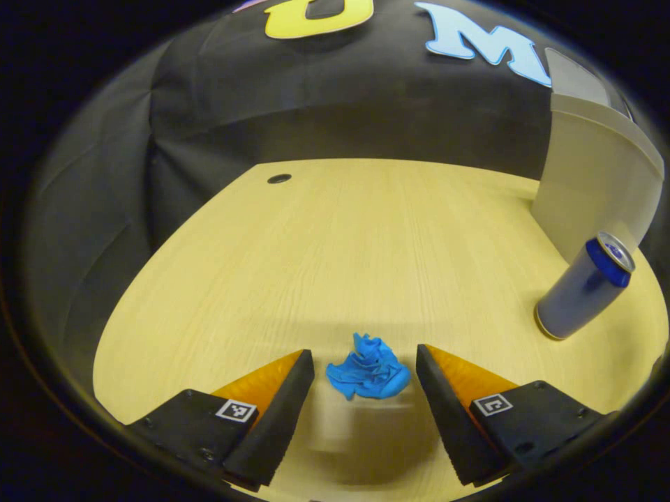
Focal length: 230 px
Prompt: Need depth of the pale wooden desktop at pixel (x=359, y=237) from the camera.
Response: ~0.291 metres

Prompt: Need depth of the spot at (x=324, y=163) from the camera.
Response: ~0.502 metres

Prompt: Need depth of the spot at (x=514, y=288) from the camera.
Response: ~0.198 metres

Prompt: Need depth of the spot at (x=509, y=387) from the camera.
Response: ~0.060 metres

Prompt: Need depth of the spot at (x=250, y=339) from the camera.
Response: ~0.197 metres

